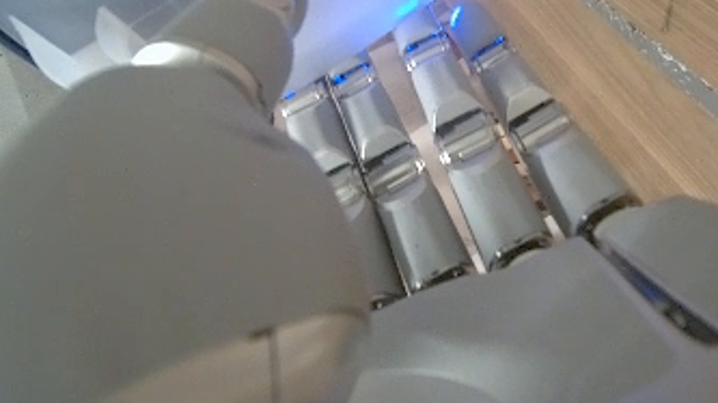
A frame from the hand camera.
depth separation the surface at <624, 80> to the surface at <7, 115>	0.70 m.
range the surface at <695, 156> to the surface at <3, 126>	1.20 m.
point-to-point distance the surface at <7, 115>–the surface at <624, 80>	1.13 m.
